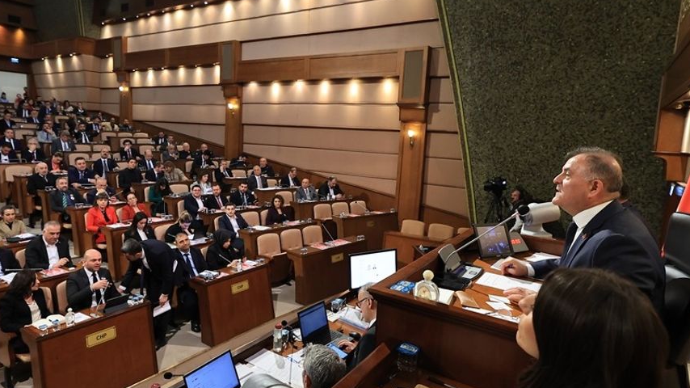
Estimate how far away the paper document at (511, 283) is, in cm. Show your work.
Edge pixels: (479, 277), (538, 290)
Actual size ≈ 32.9 cm
Size in pixels = √((538 - 479)² + (290 - 277)²) = 60 px
Focal length ≈ 440 px
Distance = focal length × actual size / size in pixels = 440 × 32.9 / 60 = 241.3 cm
